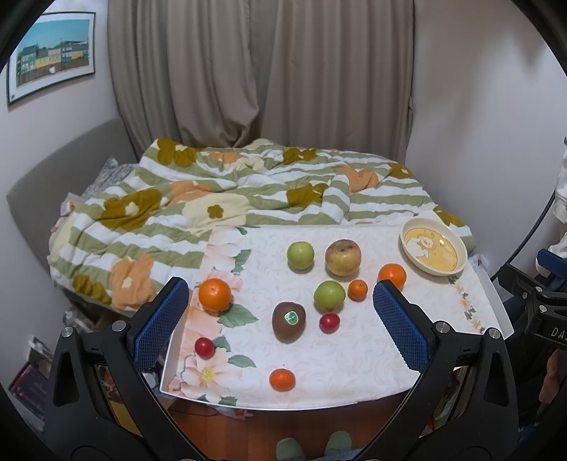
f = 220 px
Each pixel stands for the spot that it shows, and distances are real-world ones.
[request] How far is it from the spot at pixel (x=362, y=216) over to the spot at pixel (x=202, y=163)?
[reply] Somewhere around 829 mm.
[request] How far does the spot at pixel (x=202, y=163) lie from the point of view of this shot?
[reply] Somewhere near 1069 mm.
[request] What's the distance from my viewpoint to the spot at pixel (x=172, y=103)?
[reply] The depth is 1212 mm.
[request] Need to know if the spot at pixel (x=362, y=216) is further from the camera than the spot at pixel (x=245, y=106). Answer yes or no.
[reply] no
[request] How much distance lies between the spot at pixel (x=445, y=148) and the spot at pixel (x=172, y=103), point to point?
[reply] That's roughly 1753 mm.
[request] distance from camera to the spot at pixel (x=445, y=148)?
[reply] 957 mm or so.
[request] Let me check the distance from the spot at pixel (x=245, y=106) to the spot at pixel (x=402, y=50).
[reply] Looks like 1181 mm.
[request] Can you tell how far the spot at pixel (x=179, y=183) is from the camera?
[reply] I'd say 964 mm.
